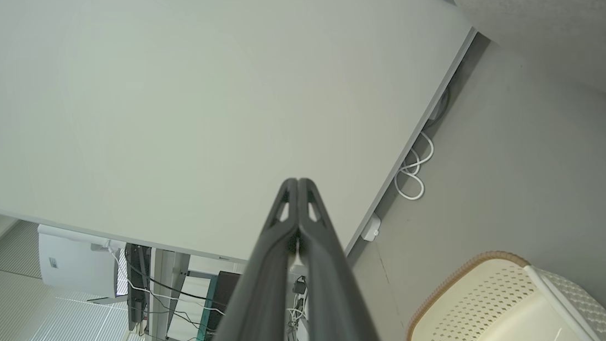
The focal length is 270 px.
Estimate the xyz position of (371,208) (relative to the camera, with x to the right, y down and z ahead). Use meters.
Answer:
(0.223, 0.125, 0.888)

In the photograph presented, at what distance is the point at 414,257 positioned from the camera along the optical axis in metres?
0.745

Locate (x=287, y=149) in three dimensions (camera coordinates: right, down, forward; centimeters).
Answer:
(-4.5, -6.1, 75.9)

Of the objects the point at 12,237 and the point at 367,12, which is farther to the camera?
the point at 12,237

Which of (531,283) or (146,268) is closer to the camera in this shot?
(531,283)

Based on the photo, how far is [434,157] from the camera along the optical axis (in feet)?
2.530

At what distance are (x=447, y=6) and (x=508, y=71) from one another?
0.663 ft

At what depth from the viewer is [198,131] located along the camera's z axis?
28.07 inches

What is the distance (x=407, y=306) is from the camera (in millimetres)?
719

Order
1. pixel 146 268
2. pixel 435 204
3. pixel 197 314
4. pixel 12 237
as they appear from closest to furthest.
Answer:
pixel 435 204 → pixel 146 268 → pixel 197 314 → pixel 12 237

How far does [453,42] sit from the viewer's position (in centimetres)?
64.8

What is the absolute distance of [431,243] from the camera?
2.292 ft

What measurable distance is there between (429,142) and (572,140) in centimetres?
36.7

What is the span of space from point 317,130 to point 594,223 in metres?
0.568

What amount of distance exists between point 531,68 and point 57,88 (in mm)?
1074

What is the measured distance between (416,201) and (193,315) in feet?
4.972

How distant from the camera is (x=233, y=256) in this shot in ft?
3.139

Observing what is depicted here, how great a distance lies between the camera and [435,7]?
60.7 centimetres

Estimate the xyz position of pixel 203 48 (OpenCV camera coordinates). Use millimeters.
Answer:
(-230, -280, 613)

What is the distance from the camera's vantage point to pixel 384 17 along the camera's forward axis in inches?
24.00

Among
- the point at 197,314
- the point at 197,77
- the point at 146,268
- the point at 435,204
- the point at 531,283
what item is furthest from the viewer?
the point at 197,314

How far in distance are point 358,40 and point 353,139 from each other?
25.3 centimetres

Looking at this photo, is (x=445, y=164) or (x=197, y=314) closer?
(x=445, y=164)
